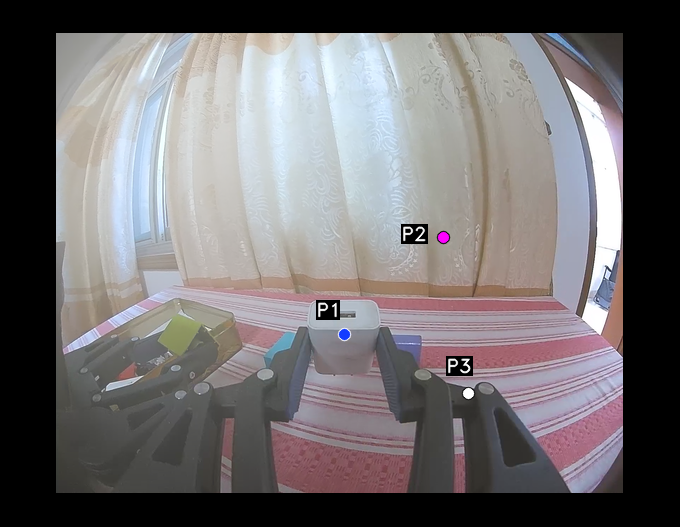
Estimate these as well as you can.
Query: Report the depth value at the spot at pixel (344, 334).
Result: approx. 4.2 inches
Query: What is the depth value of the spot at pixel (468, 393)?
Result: approx. 2.5 inches
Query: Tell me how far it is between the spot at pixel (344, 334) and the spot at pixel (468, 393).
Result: approx. 2.6 inches
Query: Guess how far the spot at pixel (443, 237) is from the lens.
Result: approx. 16.3 inches
